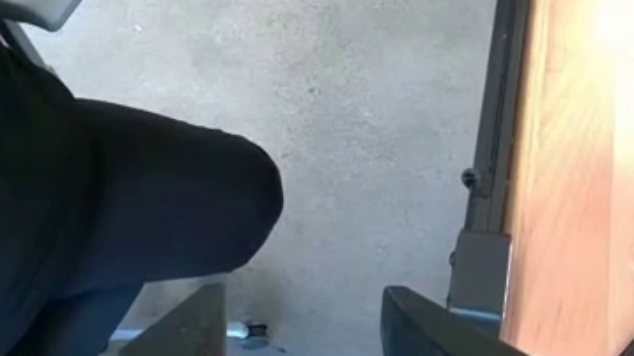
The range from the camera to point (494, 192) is 0.361 m.
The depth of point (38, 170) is 0.423 m.
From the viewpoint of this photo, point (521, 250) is 0.344 m away.
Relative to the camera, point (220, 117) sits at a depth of 1.481 m.
